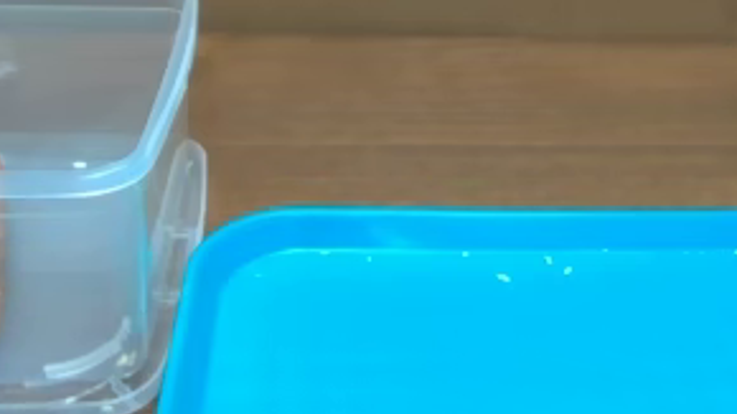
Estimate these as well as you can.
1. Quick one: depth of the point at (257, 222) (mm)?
382 mm
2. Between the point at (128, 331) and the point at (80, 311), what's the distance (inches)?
0.8 in
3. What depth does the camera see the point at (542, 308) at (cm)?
36.4 cm
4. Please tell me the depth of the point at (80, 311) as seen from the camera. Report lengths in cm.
29.2 cm
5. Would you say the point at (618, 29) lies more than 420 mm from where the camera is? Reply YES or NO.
YES
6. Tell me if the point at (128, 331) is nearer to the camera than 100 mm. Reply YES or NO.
NO
